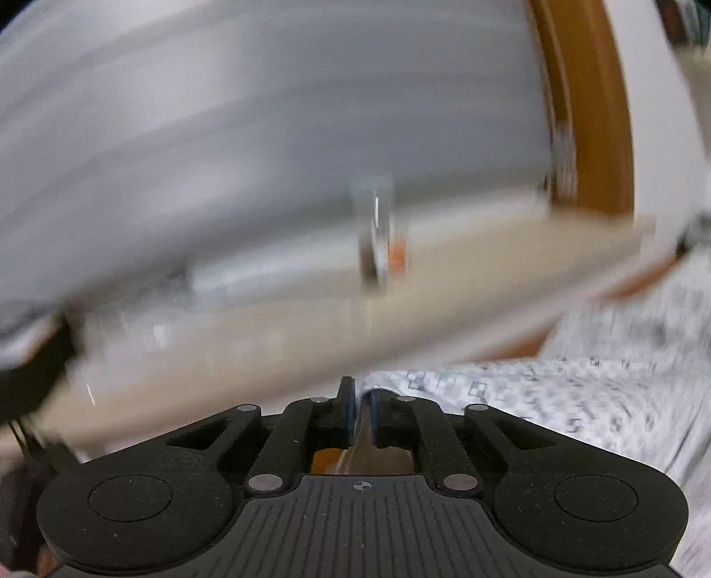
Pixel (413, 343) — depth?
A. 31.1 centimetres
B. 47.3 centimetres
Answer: A. 31.1 centimetres
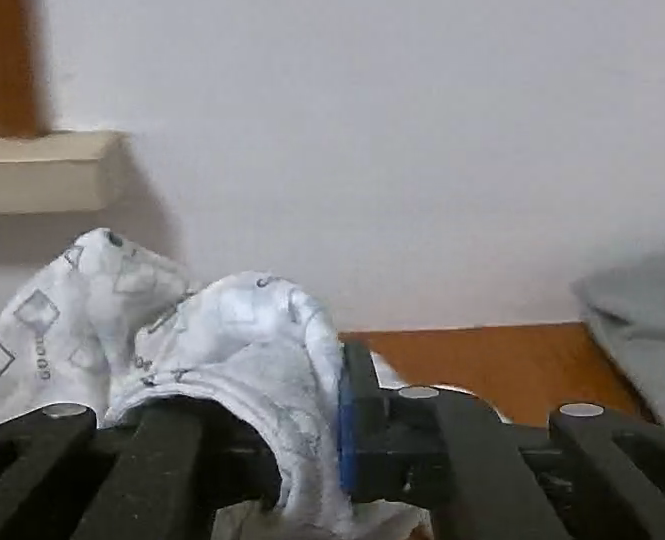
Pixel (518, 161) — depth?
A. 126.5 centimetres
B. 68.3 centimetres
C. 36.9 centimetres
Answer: C. 36.9 centimetres
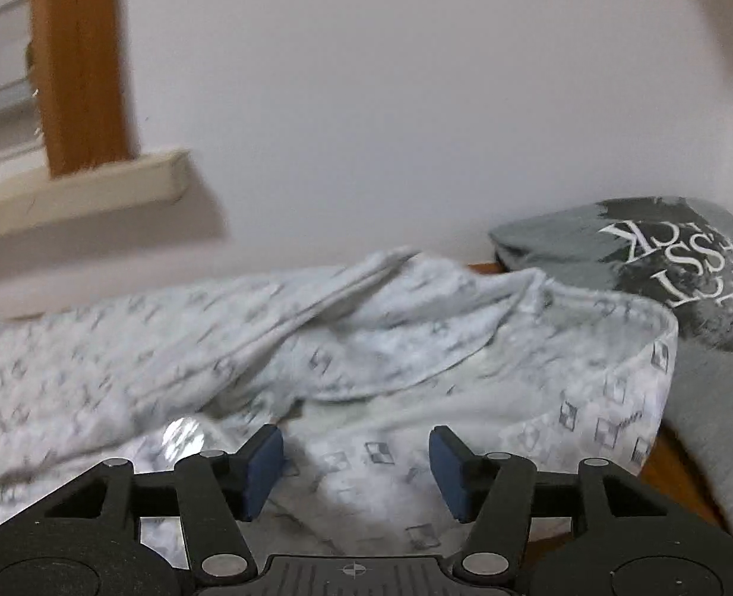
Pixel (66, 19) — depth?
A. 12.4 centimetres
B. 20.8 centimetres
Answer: B. 20.8 centimetres
